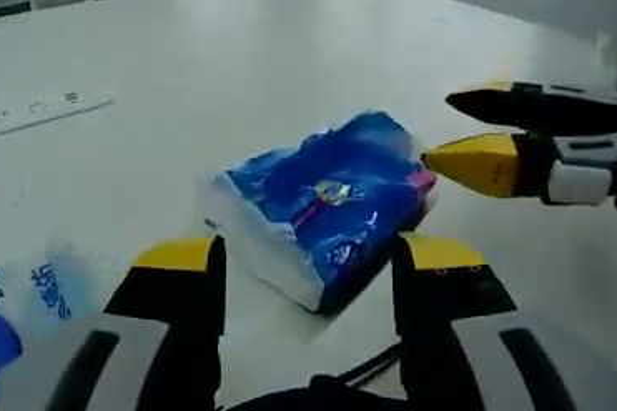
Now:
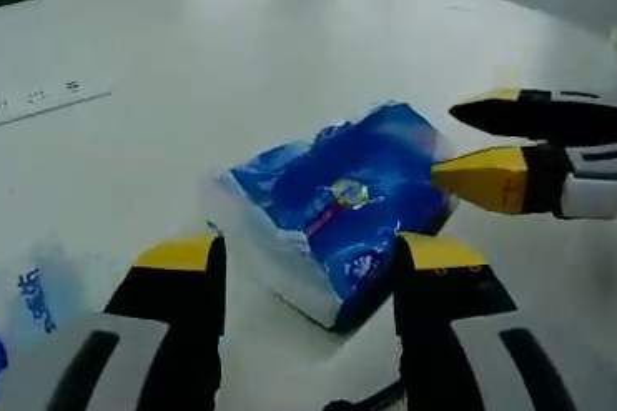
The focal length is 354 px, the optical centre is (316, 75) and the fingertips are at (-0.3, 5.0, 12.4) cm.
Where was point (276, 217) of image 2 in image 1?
[266, 210]
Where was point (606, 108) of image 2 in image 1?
[593, 103]
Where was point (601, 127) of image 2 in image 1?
[588, 119]
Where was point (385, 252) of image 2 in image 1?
[363, 242]
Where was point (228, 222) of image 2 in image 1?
[223, 218]
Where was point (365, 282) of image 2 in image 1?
[344, 268]
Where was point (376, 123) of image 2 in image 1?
[355, 131]
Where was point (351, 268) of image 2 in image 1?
[332, 256]
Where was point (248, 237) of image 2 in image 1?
[241, 230]
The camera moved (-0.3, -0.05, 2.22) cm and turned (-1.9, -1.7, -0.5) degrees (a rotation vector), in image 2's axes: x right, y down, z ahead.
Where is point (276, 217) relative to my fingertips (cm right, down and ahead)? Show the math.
In image 1: (266, 210)
Lens distortion: small
With the camera's turn undone = (266, 210) rotated by (1.9, 1.7, 0.5) degrees = (276, 196)
Parallax in y = 196 − 217 = -21 px
Pixels from centre = 196 − 75 = 121 px
Depth = (focal length × move down − pixels from centre × move ahead) / parallax = (354 × (-0.05) − 121 × 2.22) / (-21) = (-17.7 − 268.62) / (-21) = -286.32 / (-21) = 13.6 cm
Right of the camera ≈ -1.7 cm
Down from the camera ≈ 5.8 cm
Offset = (right, down, depth) − fingertips = (-1.7, 5.8, 13.6) − (-0.3, 5.0, 12.4) = (-1.4, 0.8, 1.2) cm
If I closed now, would that point be between the fingertips? maybe
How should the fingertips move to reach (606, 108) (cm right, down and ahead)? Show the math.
In image 1: (593, 103)
Lens distortion: too large to triangulate
Depth by eye ≈ 14.7 cm
Right of the camera ≈ 16.2 cm
Down from the camera ≈ 1.9 cm
Offset = (right, down, depth) − fingertips = (16.2, 1.9, 14.7) − (-0.3, 5.0, 12.4) = (16.5, -3.1, 2.3) cm
If I closed now, would that point be between the fingertips? no
